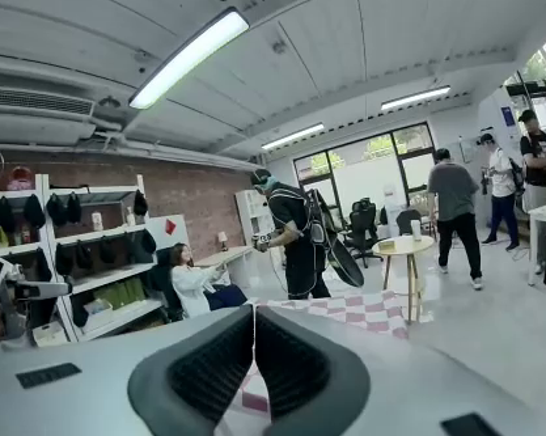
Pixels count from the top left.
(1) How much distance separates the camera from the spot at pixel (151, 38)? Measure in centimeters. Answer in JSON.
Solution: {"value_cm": 129.3}
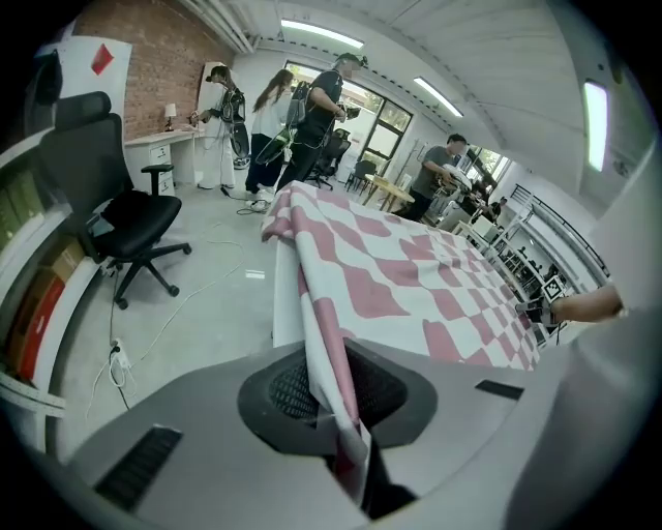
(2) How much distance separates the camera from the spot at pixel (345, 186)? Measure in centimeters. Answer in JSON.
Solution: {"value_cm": 423.4}
